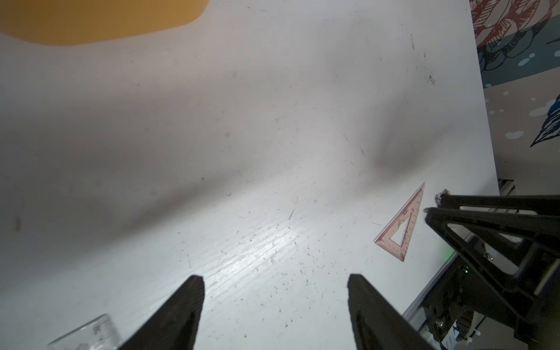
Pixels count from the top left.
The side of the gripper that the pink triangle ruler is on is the right.
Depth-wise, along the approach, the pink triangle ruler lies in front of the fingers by 16 centimetres.
